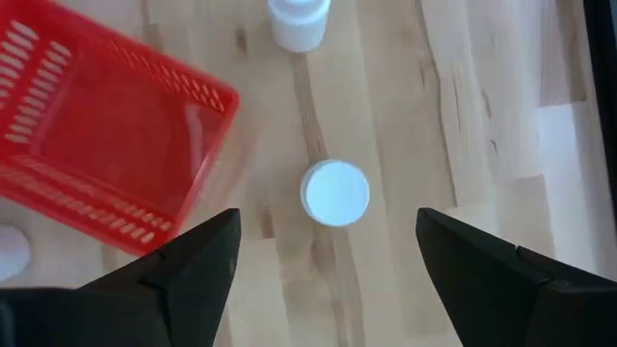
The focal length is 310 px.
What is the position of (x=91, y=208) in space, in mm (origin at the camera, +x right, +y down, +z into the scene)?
(-139, 24, 199)

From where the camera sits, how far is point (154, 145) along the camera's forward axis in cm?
23.5

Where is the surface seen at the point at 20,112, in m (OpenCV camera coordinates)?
(-0.198, -0.041, 0.215)

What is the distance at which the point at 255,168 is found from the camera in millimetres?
240

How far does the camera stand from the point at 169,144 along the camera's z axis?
235mm

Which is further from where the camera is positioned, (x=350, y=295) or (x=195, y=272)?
(x=350, y=295)

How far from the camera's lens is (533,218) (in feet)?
0.817

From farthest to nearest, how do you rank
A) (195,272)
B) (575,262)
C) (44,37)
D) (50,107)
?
1. (575,262)
2. (50,107)
3. (44,37)
4. (195,272)

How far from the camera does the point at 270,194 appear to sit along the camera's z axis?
0.240 m

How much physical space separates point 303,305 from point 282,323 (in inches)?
0.82

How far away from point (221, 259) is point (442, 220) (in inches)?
2.57

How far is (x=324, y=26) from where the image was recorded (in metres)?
0.221

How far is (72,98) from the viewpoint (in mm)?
233

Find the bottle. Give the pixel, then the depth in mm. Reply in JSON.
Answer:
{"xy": [335, 193], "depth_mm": 171}

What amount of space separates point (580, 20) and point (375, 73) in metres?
0.176

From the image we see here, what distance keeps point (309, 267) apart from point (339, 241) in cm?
3.0

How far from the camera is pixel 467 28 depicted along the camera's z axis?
248mm

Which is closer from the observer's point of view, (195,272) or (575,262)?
(195,272)
